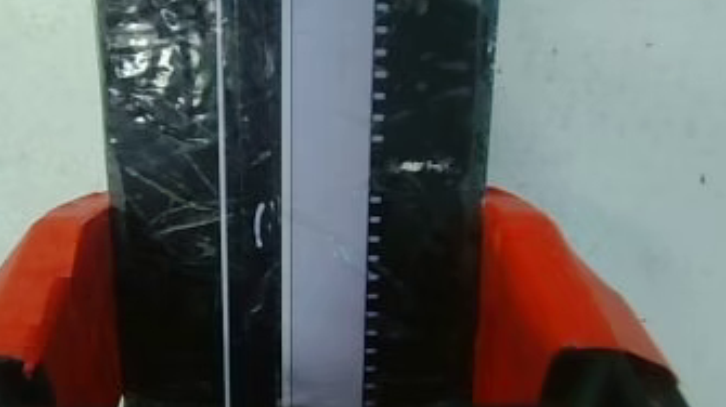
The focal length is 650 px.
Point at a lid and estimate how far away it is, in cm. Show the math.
Location: (291, 50)
Endpoints: (106, 108), (488, 117)
Size in pixels = sqrt((488 - 106)^2 + (117 - 108)^2) = 382 px
Actual size: about 6.2 cm
Distance = focal length * actual size / size in pixels = 650 * 6.2 / 382 = 10.5 cm
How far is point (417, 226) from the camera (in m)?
0.11
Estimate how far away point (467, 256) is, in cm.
11.0
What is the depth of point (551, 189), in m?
0.17
